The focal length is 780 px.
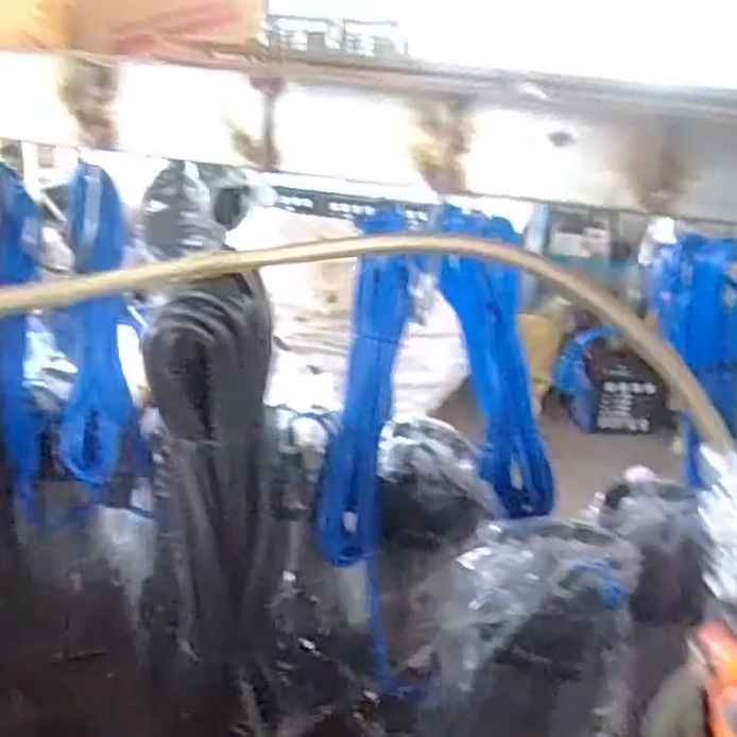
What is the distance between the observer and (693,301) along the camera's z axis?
30.44 inches

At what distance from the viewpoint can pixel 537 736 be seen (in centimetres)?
71.9

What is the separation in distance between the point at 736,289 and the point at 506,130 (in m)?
0.42

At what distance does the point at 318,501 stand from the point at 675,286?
0.45m

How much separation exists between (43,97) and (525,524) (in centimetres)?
54.5

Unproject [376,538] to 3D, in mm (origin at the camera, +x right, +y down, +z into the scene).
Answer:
(9, 190, 873)

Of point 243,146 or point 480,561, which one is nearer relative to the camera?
point 243,146

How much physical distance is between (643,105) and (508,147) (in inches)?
2.84

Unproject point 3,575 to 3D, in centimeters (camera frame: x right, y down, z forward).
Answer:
(-41.7, 23.6, 89.3)

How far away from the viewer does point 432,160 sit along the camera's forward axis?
1.439 ft

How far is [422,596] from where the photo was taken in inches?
34.33

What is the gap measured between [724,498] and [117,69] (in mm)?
407

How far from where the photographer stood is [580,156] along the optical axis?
423 mm

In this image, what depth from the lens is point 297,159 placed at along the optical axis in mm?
466

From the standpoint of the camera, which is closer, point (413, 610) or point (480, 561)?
point (480, 561)

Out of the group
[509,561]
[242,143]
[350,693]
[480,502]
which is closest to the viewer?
[242,143]

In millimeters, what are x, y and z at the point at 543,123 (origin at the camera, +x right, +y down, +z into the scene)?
(95, -133, 424)

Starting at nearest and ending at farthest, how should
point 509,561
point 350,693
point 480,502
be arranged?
point 509,561
point 480,502
point 350,693

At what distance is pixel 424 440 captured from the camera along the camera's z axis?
85.1 cm

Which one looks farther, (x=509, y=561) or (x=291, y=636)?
(x=291, y=636)

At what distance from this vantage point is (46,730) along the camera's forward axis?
0.89 meters

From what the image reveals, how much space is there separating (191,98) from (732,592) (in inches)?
15.03

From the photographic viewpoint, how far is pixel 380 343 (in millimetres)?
854
